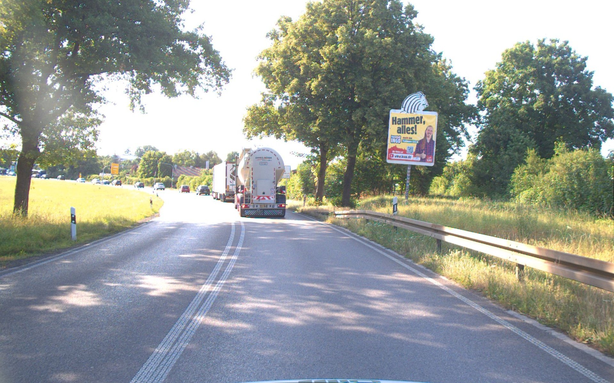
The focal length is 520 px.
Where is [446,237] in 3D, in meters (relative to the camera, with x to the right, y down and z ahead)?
(2.95, 1.04, 11.35)

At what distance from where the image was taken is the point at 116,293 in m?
7.67

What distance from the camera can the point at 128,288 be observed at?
8.06m

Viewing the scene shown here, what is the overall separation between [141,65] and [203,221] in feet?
28.1

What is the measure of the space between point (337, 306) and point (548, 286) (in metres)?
2.81

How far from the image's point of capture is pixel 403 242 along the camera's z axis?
43.6 ft

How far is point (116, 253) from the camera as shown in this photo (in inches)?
482

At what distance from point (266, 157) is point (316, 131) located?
3.34 meters

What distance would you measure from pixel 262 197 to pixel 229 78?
6212 mm

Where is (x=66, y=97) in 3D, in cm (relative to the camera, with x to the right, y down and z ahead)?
(-1141, -403, 2404)

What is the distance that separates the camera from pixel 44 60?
17.9 metres

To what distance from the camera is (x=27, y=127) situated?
21730 mm

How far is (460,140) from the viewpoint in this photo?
5796cm

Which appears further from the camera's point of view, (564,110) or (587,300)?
(564,110)

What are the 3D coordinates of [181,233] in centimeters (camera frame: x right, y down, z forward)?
(-459, 151, 1816)

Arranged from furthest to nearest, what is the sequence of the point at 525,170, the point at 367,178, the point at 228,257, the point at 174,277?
1. the point at 367,178
2. the point at 525,170
3. the point at 228,257
4. the point at 174,277

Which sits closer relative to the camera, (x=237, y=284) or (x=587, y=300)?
(x=587, y=300)

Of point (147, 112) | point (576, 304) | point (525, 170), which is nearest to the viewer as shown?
point (576, 304)

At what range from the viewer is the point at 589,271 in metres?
6.33

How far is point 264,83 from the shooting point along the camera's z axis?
33313 millimetres

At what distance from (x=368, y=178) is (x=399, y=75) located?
65.9 ft

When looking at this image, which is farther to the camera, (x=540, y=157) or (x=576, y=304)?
(x=540, y=157)

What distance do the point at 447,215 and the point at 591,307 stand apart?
10406 millimetres
